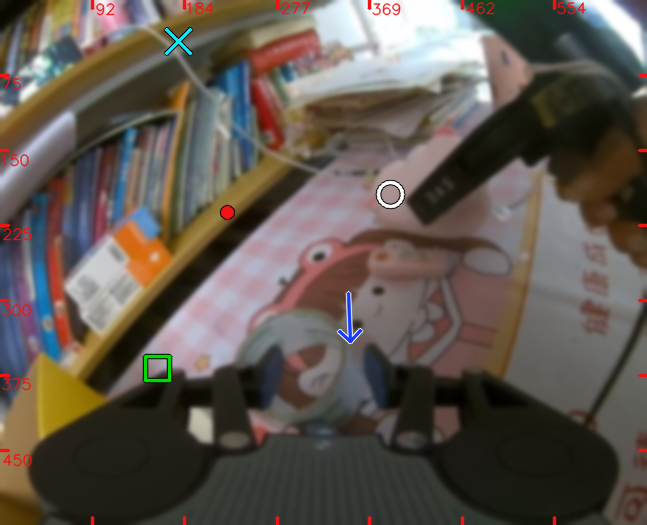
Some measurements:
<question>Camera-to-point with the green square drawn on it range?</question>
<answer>28.1 centimetres</answer>
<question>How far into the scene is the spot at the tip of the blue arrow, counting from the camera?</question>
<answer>22.9 centimetres</answer>
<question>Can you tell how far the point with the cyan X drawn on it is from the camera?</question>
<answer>32.1 centimetres</answer>
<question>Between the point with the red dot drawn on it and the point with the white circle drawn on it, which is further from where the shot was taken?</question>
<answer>the point with the red dot drawn on it</answer>
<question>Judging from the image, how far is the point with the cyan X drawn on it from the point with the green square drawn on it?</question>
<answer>47.6 centimetres</answer>
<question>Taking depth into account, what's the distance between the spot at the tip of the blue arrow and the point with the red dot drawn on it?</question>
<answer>26.6 centimetres</answer>
